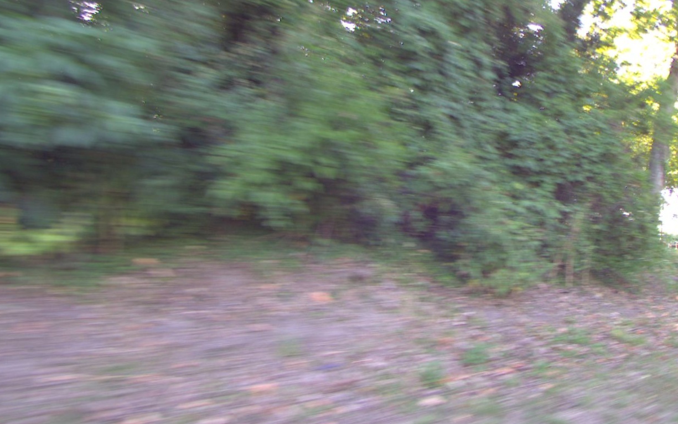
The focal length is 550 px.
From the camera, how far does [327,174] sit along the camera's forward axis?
6.33 meters

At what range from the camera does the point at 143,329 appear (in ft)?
15.0

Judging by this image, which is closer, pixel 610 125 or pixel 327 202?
pixel 327 202

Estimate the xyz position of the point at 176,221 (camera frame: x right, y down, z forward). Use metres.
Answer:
(-1.77, 0.11, 6.30)

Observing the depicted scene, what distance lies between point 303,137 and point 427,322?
2356 mm

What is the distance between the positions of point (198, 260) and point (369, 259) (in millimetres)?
2090

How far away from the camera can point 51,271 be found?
500 cm

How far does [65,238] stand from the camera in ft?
16.2

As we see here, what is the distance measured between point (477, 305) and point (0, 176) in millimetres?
5312

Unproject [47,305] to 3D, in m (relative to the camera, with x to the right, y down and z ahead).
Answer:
(-2.31, 0.73, 4.65)

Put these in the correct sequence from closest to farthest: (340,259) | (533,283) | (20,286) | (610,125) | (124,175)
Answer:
(20,286) < (124,175) < (340,259) < (533,283) < (610,125)

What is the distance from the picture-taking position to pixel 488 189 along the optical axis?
765cm

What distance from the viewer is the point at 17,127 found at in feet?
13.4

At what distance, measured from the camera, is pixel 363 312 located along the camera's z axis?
18.4 feet

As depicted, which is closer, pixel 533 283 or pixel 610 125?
pixel 533 283

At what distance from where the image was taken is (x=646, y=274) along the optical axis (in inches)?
412

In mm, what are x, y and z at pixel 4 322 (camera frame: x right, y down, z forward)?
(-2464, 795, 4332)

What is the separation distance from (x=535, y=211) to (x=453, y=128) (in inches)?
73.9

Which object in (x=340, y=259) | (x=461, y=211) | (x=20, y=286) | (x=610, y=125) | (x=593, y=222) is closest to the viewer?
(x=20, y=286)

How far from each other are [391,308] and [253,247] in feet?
5.41

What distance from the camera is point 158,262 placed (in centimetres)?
556

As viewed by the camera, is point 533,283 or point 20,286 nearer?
point 20,286

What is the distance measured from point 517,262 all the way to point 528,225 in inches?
63.4
